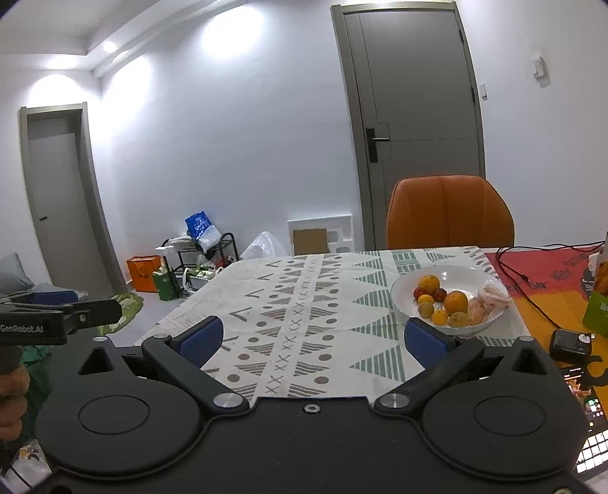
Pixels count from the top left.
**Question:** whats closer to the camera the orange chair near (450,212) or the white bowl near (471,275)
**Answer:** white bowl

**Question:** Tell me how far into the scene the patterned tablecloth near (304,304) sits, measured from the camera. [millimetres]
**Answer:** 526

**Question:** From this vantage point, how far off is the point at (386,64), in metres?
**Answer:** 1.513

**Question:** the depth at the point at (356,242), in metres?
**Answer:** 1.985

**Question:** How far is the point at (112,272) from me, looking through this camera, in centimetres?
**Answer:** 237.4

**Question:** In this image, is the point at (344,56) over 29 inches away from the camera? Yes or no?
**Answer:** yes

